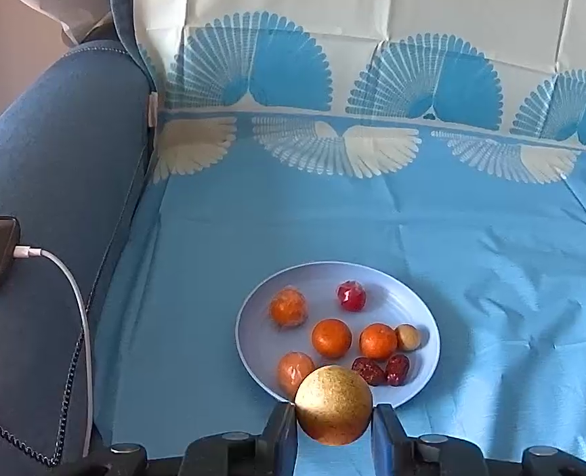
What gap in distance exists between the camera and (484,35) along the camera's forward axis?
0.74 m

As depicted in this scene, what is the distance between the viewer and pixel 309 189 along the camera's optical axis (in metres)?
0.70

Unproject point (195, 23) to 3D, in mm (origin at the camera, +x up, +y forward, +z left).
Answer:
(328, 711, 152)

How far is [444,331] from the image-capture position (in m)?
0.51

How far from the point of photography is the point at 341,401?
0.13 metres

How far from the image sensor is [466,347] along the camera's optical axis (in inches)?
19.11

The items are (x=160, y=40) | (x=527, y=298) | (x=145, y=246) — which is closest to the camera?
(x=527, y=298)

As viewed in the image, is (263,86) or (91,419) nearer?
(91,419)

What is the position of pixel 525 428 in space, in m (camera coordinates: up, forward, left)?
(-0.173, 0.406, -0.213)

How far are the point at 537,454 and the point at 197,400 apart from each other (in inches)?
14.72

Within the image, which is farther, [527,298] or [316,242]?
[316,242]

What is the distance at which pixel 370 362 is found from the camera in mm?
448

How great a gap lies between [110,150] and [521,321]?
20.41 inches

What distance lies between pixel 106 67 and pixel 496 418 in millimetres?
675

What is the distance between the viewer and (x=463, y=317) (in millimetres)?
518

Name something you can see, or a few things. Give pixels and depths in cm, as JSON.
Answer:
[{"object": "red wrapped fruit", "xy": [351, 295], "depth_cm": 51.1}, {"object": "blue armrest", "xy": [13, 193], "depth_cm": 41.6}, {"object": "pale blue plate", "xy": [253, 315], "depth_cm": 49.0}, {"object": "round golden-brown fruit", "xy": [335, 405], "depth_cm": 13.0}]

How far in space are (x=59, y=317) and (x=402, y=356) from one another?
0.31m

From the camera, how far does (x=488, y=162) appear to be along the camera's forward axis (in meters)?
0.77
